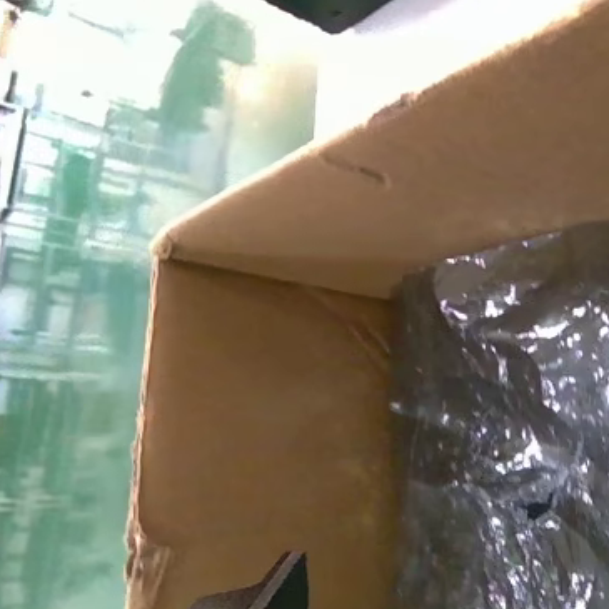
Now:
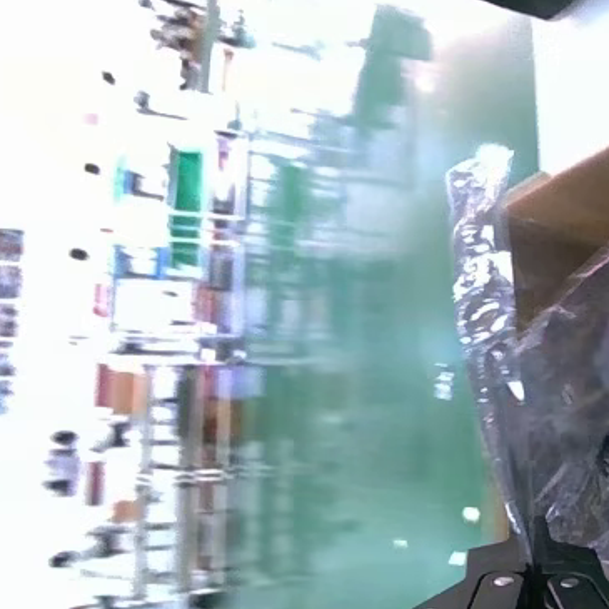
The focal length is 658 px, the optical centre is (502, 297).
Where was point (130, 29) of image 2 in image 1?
out of view
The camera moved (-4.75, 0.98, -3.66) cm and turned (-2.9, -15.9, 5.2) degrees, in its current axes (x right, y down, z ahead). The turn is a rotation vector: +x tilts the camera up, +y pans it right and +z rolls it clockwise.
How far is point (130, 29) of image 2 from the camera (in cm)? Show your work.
Match in image 1: out of view, so can't triangulate
Estimated depth ≈ 451.6 cm
